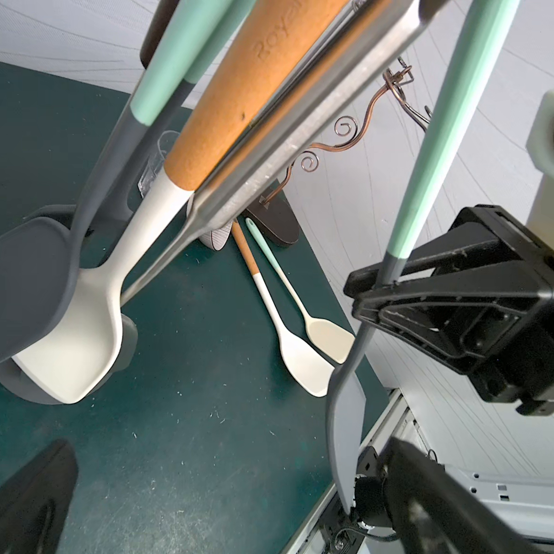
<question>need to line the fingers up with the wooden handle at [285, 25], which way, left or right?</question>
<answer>right</answer>
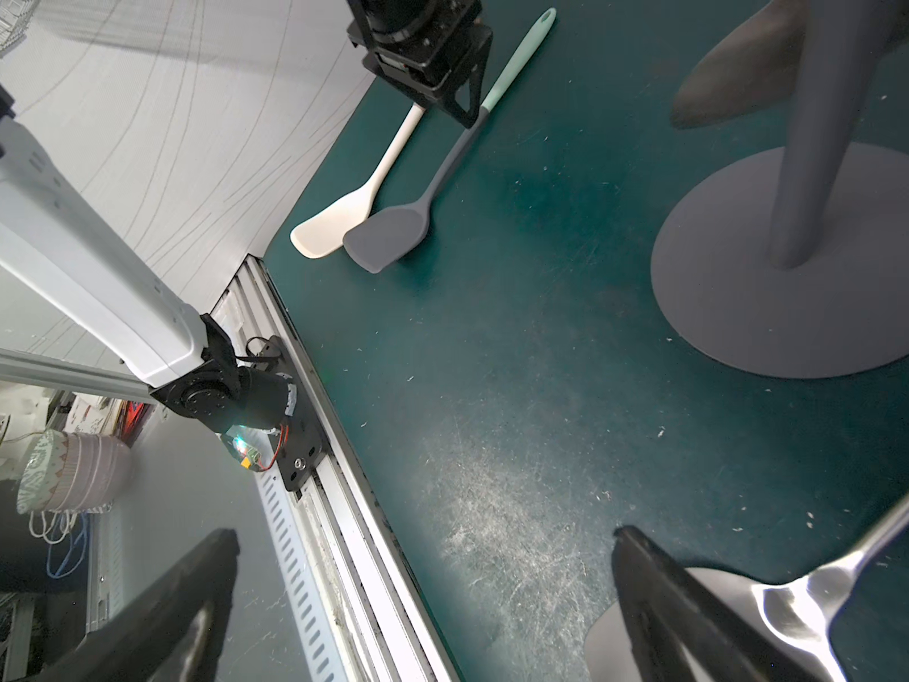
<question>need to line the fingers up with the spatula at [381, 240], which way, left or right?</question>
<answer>left</answer>
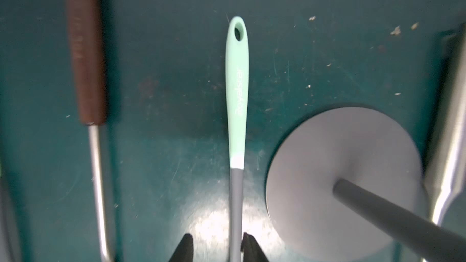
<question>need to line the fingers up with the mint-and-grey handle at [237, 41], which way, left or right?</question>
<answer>right</answer>
